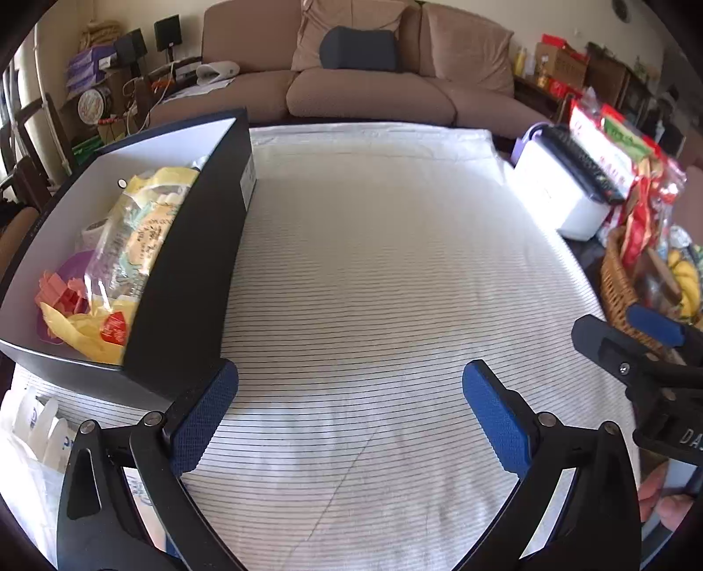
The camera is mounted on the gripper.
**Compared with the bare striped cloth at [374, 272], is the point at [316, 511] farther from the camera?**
Nope.

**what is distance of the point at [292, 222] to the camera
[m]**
0.314

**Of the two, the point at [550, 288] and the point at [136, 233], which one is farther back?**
point at [550, 288]

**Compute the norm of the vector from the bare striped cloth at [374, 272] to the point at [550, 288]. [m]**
0.230

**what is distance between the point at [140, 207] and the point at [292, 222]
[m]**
0.178

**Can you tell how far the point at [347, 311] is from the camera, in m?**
0.245

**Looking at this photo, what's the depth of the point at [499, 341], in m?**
0.231

